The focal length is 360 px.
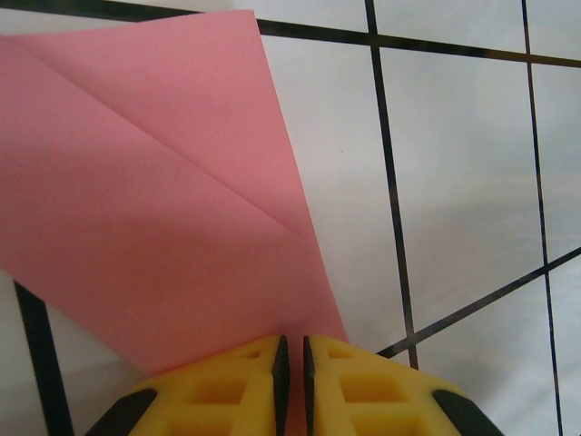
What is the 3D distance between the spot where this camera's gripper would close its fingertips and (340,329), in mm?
17

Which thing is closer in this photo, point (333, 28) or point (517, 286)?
point (333, 28)

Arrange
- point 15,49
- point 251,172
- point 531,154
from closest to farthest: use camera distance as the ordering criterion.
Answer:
point 15,49
point 251,172
point 531,154

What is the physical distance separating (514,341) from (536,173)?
0.078m

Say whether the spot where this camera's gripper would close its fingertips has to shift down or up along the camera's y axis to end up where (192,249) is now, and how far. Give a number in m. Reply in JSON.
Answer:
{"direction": "up", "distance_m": 0.027}

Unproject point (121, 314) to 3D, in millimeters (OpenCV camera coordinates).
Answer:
(-36, 20, 76)

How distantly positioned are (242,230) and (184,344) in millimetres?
30

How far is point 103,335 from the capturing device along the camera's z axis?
7.4 cm

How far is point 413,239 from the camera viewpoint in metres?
0.123

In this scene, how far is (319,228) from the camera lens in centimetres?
10.2

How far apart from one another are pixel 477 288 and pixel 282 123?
0.105 m

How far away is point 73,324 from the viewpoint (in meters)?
0.071

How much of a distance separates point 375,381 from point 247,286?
0.037 metres

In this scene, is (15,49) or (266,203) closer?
(15,49)

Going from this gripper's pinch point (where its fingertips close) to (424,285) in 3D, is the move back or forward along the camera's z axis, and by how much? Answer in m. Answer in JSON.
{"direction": "forward", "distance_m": 0.033}

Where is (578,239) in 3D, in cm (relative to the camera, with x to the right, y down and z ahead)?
(15.8, 1.0, 19.4)

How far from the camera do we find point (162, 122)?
80 millimetres

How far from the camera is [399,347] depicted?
120 millimetres

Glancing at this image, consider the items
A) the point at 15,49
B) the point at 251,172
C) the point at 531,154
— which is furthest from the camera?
the point at 531,154

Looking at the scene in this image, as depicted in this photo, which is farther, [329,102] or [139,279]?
[329,102]

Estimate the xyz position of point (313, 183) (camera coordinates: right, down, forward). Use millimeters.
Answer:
(7, -10, 101)

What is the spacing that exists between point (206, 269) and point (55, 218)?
0.032 metres

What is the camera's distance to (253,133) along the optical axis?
91mm

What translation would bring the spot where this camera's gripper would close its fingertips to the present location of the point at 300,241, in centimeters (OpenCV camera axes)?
(0.2, -2.9, 0.3)

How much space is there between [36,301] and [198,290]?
0.103 feet

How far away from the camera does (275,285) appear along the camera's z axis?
0.094 meters

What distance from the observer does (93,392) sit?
73 millimetres
